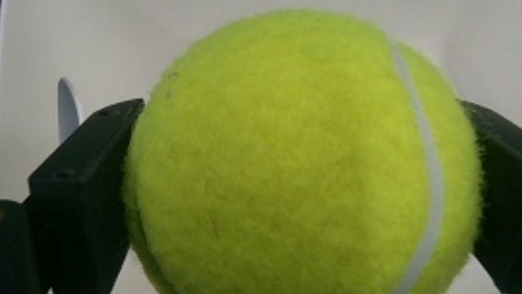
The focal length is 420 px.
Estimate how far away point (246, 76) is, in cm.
7.2
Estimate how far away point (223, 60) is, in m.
0.07
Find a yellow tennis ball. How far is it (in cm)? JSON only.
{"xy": [302, 173], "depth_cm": 6.6}
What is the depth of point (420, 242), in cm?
6.8
